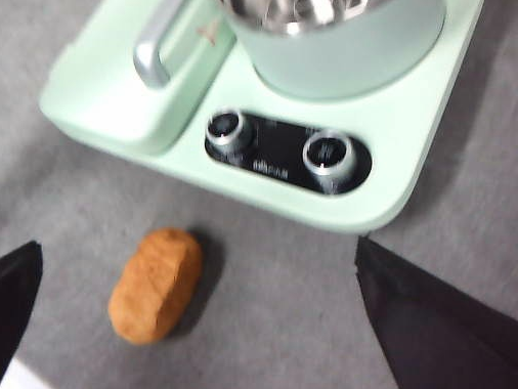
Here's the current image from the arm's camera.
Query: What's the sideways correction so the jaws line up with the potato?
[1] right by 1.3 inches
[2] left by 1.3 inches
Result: 2
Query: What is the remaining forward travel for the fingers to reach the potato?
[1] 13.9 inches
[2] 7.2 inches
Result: 2
